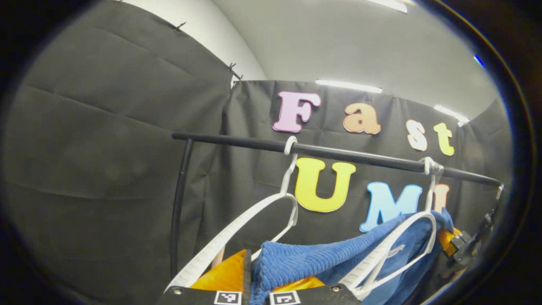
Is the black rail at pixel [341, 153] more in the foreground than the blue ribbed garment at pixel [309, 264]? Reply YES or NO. NO
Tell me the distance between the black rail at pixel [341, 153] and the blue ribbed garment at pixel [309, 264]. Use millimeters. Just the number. 187
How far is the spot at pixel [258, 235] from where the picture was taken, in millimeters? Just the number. 794
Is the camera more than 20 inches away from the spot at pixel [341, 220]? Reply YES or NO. YES
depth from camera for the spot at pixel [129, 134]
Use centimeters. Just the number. 55.3
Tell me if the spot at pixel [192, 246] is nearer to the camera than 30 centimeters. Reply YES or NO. NO
